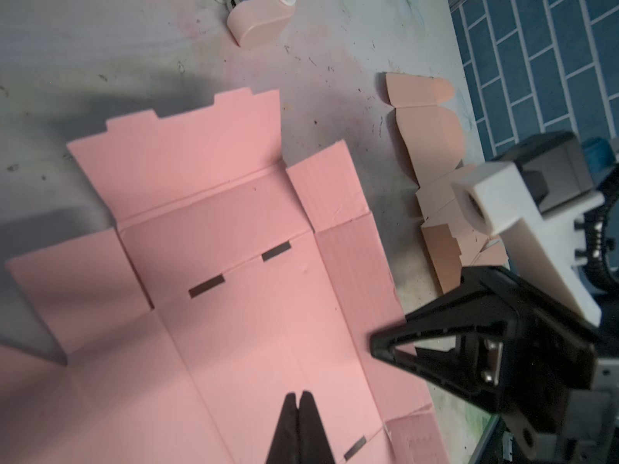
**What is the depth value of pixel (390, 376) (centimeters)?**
roughly 18.2 cm

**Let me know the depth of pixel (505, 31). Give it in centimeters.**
roughly 60.8 cm

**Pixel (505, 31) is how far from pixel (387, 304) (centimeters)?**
roughly 71.5 cm

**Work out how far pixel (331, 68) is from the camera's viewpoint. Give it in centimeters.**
roughly 28.7 cm

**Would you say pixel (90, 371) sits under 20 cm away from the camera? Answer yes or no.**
yes

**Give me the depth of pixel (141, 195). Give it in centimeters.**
roughly 12.8 cm

